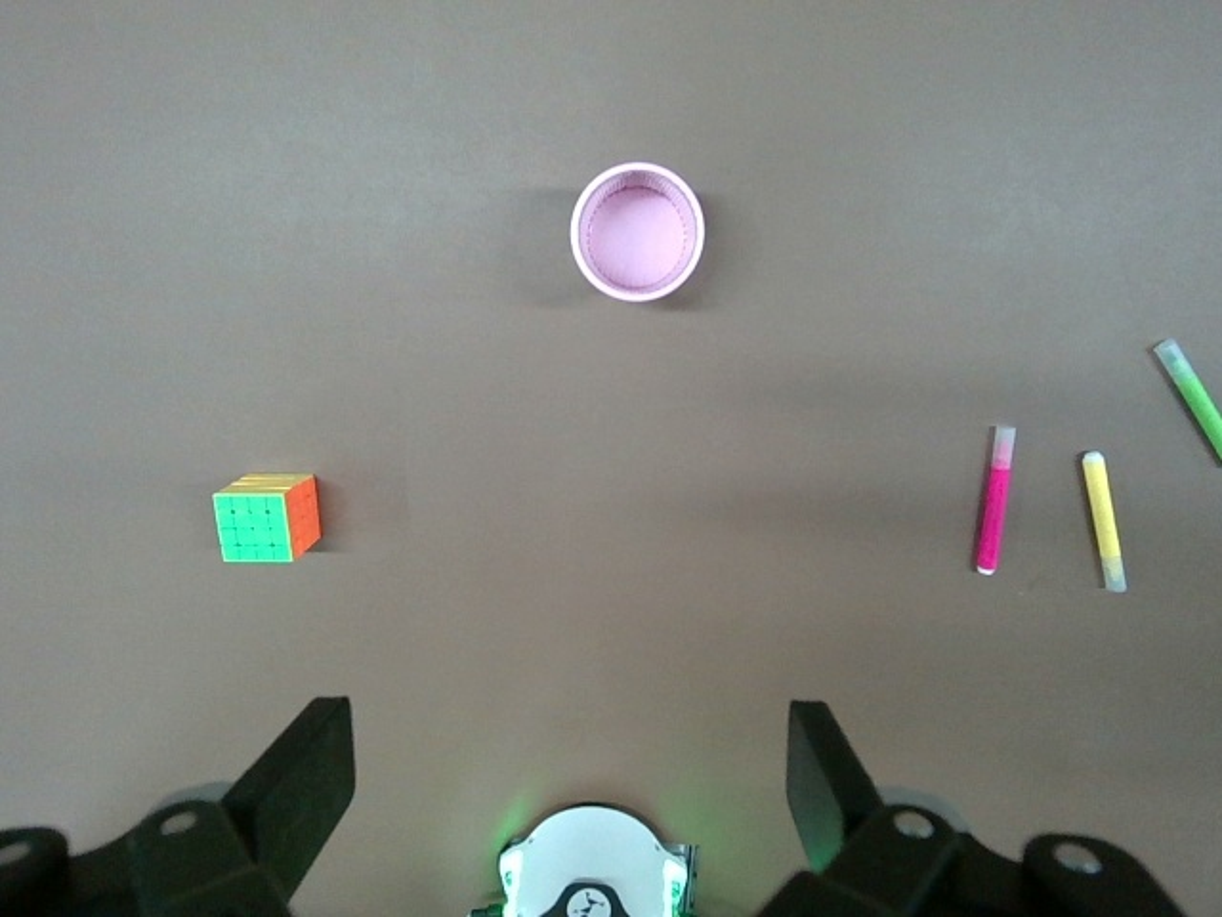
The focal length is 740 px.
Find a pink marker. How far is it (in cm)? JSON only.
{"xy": [1003, 434], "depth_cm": 62.1}
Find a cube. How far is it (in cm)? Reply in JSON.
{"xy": [270, 524], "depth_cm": 59.8}
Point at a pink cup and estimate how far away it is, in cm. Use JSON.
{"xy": [638, 220], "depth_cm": 57.3}
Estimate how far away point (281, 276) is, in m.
0.602
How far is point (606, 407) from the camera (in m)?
0.625
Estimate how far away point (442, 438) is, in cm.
63.6
